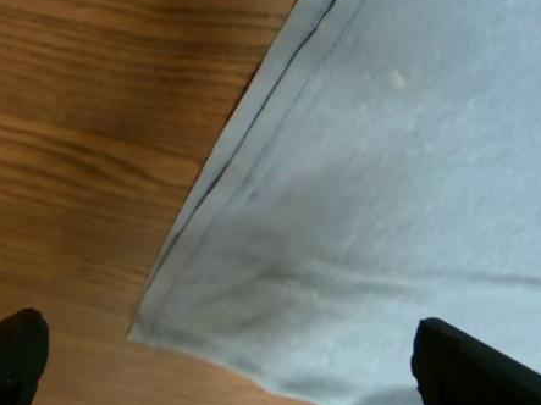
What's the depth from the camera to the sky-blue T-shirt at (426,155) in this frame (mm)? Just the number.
155
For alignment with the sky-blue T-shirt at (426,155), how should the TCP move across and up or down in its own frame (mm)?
right: 77, up: 17
